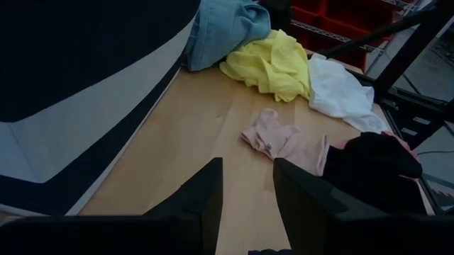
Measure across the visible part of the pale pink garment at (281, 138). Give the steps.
Physical size ≈ 13.8 cm
Edges: (252, 124), (324, 160)
Size in pixels = √((324 − 252)² + (160 − 124)²) = 80 px
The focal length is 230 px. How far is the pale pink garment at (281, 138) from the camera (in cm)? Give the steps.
Depth = focal length × physical size ÷ size in pixels = 230 × 13.8 ÷ 80 = 39.7 cm
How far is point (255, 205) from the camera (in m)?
0.305
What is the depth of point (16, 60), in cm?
10.2
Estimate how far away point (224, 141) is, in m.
0.378
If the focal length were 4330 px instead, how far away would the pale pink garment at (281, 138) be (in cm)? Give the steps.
Depth = focal length × physical size ÷ size in pixels = 4330 × 13.8 ÷ 80 = 746.9 cm
